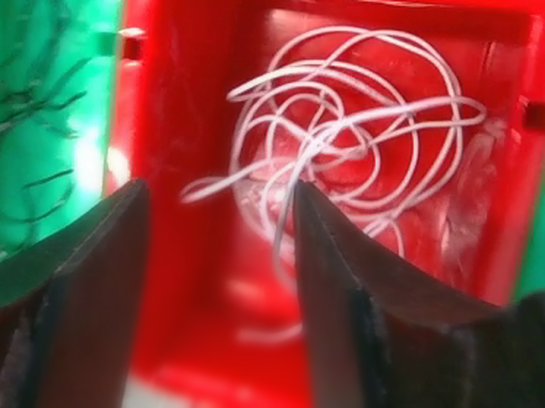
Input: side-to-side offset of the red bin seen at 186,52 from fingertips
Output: 0.013m to the left
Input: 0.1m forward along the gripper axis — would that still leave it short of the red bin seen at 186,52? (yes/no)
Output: no
